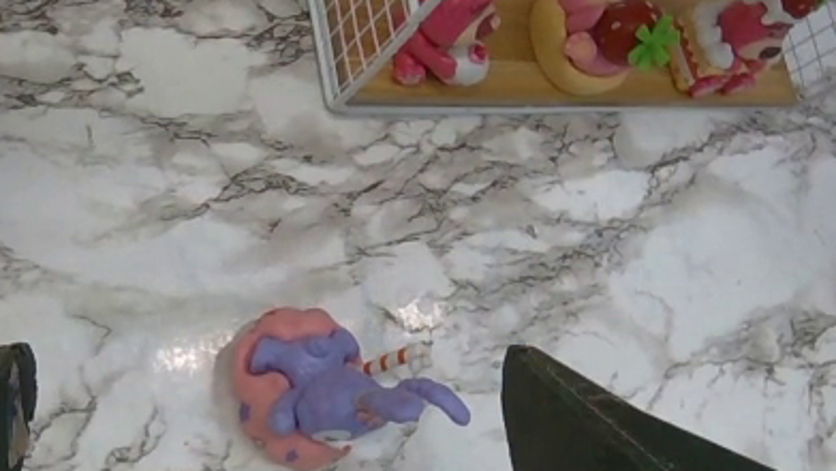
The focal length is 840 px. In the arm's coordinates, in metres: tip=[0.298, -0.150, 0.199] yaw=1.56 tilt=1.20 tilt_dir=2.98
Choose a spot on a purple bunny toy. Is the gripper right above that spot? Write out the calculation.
Purple bunny toy: pixel (334, 401)
Going straight down, the gripper lands at: (109, 448)
Offset right in the picture ≈ 0.069 m
Offset up in the picture ≈ 0.013 m
Picture right, in the arm's axes = (cos(yaw), sin(yaw)) = (cos(1.56), sin(1.56)) = (0.011, 1.000)
Picture up, in the arm's axes = (-sin(yaw), cos(yaw)) = (-1.000, 0.011)
Move = offset right · picture right + offset up · picture up = 0.069 · (0.011, 1.000) + 0.013 · (-1.000, 0.011) = (-0.012, 0.069) m
New position = tip + move = (0.298, -0.150) + (-0.012, 0.069) = (0.286, -0.081) m
Distance to move = √((-0.012)² + 0.069²) = 0.070 m
Lined up (within 0.02 m)? 0.070 ≥ 0.02, so no
